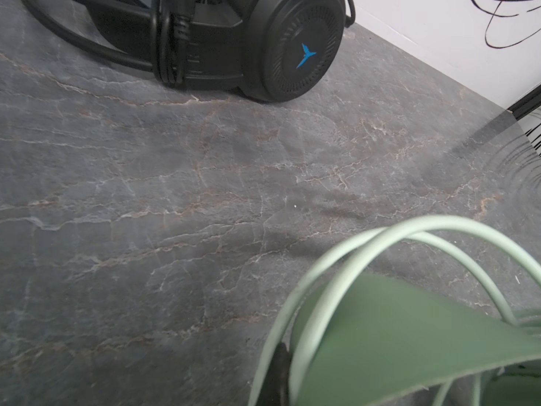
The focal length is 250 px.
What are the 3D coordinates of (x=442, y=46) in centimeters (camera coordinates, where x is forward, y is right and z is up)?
(46.3, 34.0, 28.6)

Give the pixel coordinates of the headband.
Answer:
[395, 332]

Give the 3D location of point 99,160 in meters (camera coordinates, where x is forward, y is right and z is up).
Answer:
(0.148, -0.094, 0.022)

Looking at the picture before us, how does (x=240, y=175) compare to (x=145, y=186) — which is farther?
(x=240, y=175)

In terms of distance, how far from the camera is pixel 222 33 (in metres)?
0.150

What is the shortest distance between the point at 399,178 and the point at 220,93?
0.190 metres

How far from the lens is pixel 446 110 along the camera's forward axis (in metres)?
0.386

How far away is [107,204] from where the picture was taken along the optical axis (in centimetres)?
13.9

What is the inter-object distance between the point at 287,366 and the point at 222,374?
5.9cm

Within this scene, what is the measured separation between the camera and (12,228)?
0.121 metres

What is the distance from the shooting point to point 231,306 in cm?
13.6

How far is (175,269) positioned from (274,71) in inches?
5.32

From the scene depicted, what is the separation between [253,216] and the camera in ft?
0.544

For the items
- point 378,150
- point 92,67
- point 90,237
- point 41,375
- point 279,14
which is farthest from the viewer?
point 378,150

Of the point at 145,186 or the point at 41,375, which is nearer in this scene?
the point at 41,375

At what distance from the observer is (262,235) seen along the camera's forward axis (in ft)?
0.530

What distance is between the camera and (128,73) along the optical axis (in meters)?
0.183

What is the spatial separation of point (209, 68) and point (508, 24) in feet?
1.975
